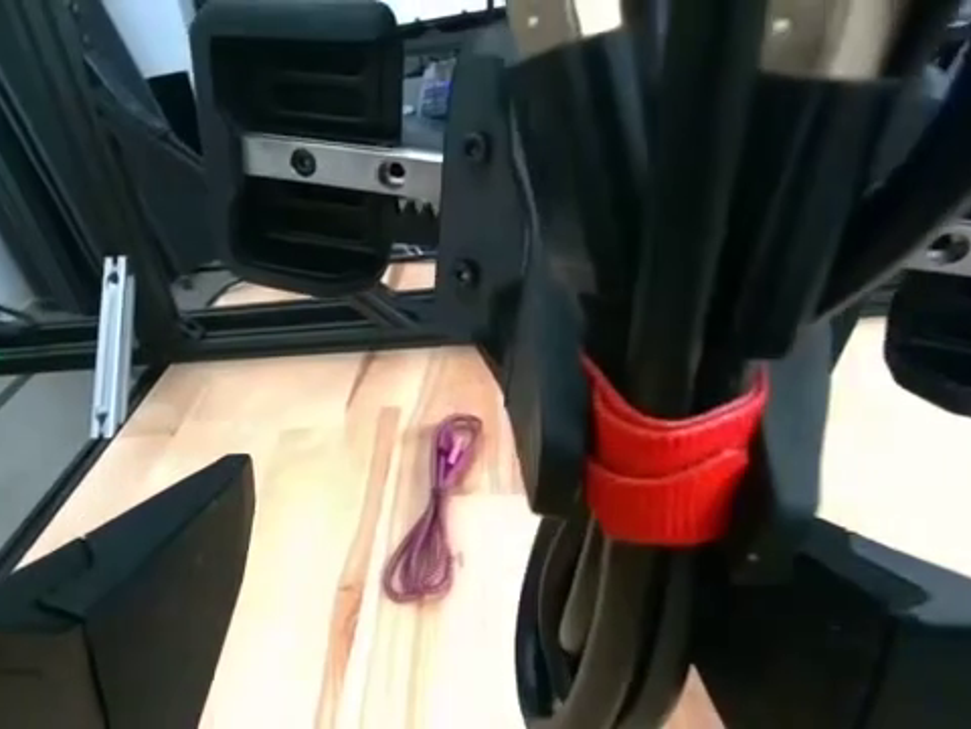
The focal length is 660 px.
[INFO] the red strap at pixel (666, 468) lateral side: right
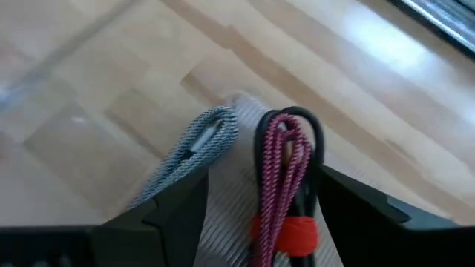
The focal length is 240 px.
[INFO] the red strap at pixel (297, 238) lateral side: right
